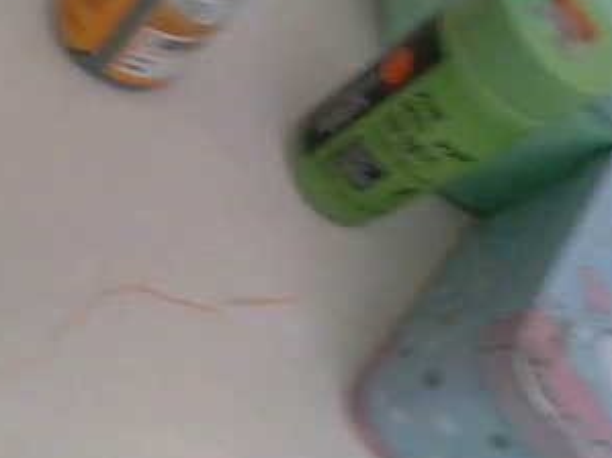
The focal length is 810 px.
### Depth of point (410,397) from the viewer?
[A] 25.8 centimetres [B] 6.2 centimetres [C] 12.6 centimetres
[A] 25.8 centimetres

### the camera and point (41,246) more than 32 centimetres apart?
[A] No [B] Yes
[A] No

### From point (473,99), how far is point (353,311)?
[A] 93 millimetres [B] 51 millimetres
[A] 93 millimetres

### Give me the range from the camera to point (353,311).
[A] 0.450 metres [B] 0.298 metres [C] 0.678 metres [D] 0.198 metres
[B] 0.298 metres

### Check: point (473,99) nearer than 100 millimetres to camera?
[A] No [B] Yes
[A] No

